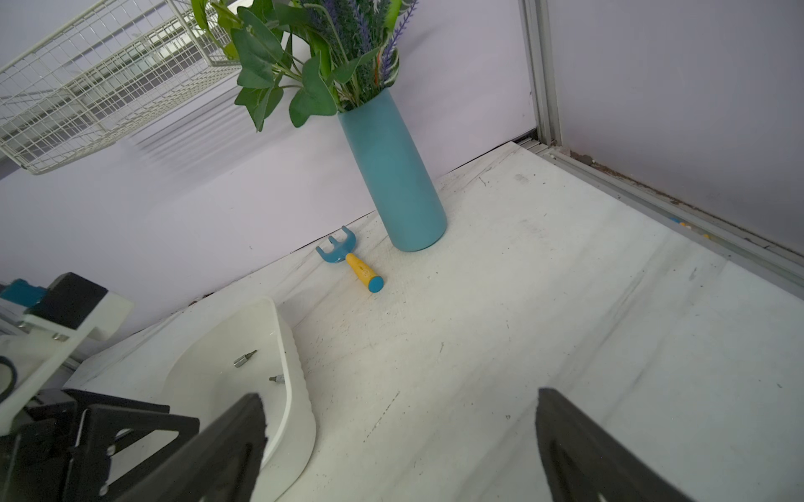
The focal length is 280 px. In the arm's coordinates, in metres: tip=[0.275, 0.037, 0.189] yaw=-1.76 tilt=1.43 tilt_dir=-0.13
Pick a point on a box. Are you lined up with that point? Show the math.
Box: pixel (300, 416)
Where the gripper would land if it went straight down: below the picture
Offset right in the picture ~ -0.161 m
Offset up in the picture ~ 0.082 m
Picture right, in the arm's axes = (cos(yaw), sin(yaw)) = (cos(-1.76), sin(-1.76)) = (-0.188, -0.982)
Picture up, in the arm's axes = (-sin(yaw), cos(yaw)) = (0.982, -0.188)
Move = offset right * picture right + offset up * picture up = -0.161 * (-0.188, -0.982) + 0.082 * (0.982, -0.188) = (0.111, 0.143) m
Goal = tip + move = (0.275, 0.037) + (0.111, 0.143) = (0.386, 0.180) m
Distance to move = sqrt(0.111**2 + 0.143**2) = 0.181 m
Lined up (within 0.02 m)? 0.181 >= 0.02, so no
